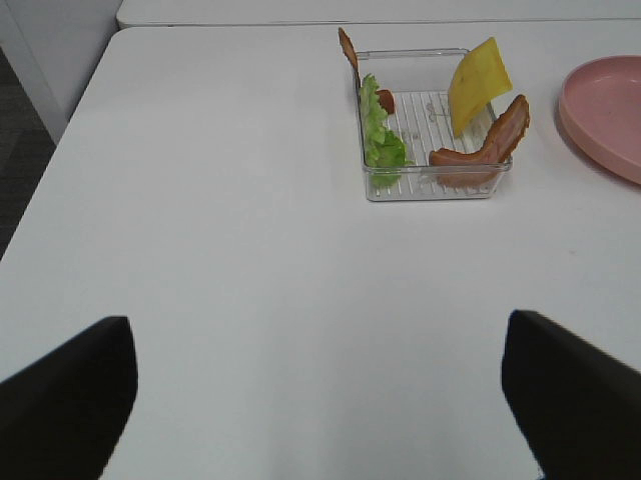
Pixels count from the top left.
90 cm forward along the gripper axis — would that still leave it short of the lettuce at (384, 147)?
No
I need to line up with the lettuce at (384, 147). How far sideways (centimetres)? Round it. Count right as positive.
7
